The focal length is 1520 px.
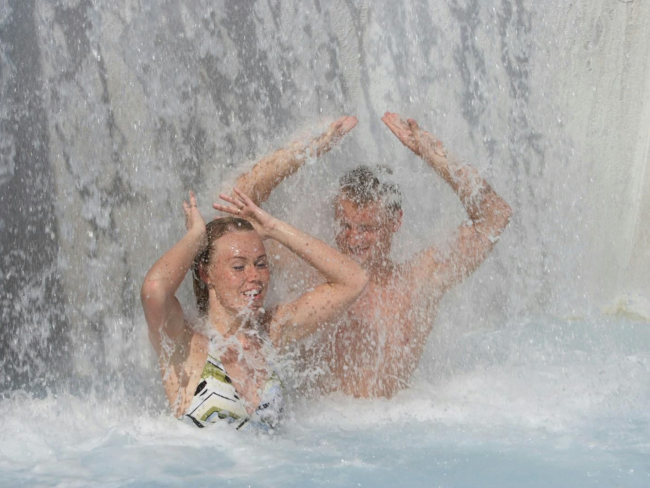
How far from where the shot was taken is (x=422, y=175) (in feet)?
29.3

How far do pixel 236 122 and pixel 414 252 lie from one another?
1244mm

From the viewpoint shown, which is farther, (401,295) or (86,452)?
(401,295)

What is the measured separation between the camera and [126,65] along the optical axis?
803 cm

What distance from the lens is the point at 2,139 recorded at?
7899mm

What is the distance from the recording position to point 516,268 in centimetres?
947

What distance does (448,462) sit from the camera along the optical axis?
505cm

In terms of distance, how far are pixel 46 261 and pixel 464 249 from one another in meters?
2.73

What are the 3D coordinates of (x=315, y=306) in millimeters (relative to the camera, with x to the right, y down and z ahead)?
(-36, 235, 5742)

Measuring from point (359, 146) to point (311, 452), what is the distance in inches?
149

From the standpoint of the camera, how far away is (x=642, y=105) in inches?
376

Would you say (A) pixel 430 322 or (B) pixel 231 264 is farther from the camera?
(A) pixel 430 322

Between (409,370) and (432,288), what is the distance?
1.28 ft

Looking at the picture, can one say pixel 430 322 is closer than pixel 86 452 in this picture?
No

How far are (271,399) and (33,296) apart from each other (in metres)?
2.93

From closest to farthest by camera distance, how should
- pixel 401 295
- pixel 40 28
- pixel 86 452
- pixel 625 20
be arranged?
1. pixel 86 452
2. pixel 401 295
3. pixel 40 28
4. pixel 625 20

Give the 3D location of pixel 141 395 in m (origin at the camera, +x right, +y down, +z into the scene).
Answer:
(-0.81, 0.67, 6.70)

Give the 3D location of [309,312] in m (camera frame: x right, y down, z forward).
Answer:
(-0.06, 0.26, 5.75)

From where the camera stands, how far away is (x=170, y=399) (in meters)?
5.47

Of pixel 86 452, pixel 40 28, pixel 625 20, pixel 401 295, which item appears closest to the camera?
pixel 86 452

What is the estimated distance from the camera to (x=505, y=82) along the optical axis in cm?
911

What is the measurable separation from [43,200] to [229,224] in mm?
2601

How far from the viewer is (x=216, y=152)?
834 cm
